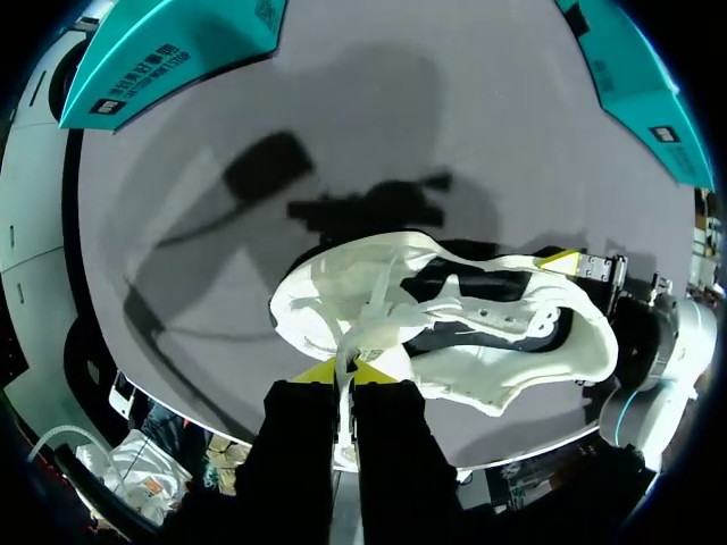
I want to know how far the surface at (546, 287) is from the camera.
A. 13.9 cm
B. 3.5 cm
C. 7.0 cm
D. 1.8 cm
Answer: A
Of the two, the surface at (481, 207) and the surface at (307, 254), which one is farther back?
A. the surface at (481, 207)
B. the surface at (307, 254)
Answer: B
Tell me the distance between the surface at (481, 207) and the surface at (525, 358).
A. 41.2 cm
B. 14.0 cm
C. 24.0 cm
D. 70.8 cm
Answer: B
